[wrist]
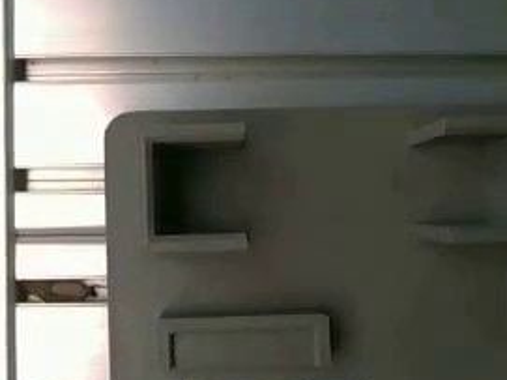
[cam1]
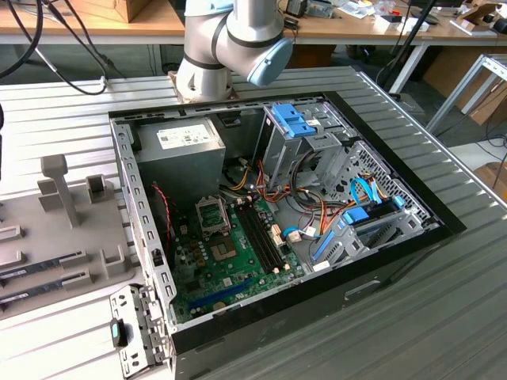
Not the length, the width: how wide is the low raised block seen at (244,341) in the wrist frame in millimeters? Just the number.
19
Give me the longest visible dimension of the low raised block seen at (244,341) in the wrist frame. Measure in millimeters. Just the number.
56
